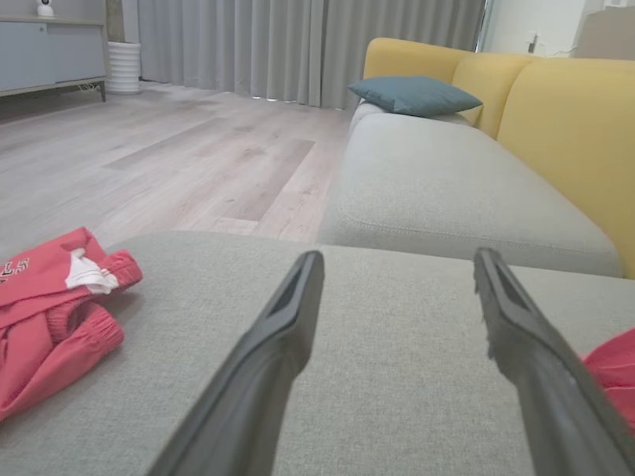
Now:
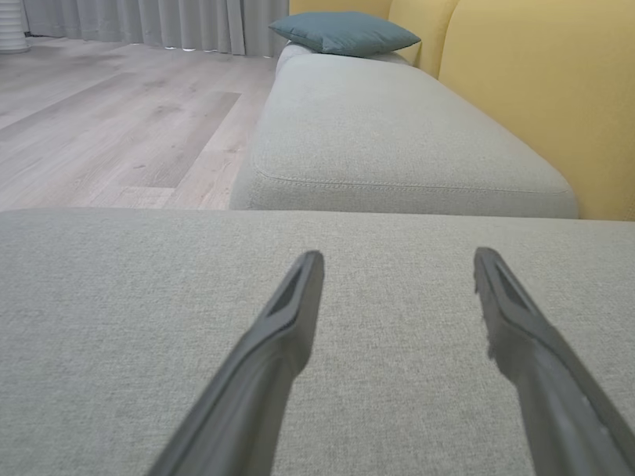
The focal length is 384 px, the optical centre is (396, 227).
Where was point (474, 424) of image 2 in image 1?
[514, 409]
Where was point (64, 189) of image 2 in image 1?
[169, 215]
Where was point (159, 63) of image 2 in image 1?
[247, 110]
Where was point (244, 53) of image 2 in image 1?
[319, 105]
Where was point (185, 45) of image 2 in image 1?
[269, 96]
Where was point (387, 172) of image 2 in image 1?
[450, 224]
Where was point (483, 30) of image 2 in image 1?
[541, 101]
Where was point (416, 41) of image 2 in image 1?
[478, 104]
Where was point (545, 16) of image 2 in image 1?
[599, 94]
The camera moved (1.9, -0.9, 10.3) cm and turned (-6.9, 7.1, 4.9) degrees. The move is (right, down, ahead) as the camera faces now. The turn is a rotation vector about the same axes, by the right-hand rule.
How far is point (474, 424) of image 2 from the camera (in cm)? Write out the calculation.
Same point in image 1: (514, 409)
Lens distortion: small
With the camera's turn undone = (514, 409) rotated by (6.9, -7.1, -4.9) degrees = (471, 343)
Parallax in y = 343 - 424 = -81 px
Pixels from centre = 343 - 227 = 116 px
Depth = (focal length * move down - pixels from centre * move ahead) / parallax = (384 * (-0.9) - 116 * 10.3) / (-81) = (-345.6 - 1194.8) / (-81) = -1540.4 / (-81) = 19.0 cm
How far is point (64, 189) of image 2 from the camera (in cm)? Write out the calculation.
Same point in image 1: (169, 215)
Lens distortion: too large to triangulate
Estimated depth ≈ 103.1 cm
